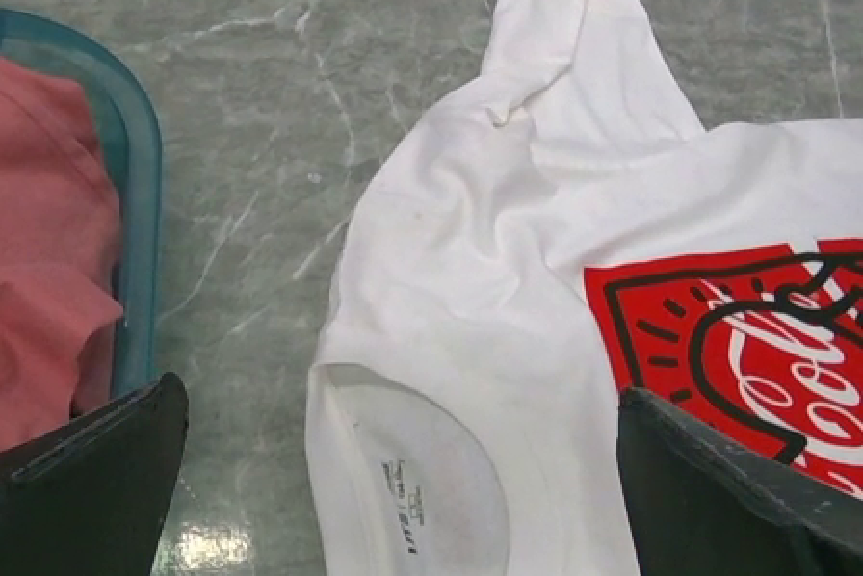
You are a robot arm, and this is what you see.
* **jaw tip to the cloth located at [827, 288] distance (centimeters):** 40.7
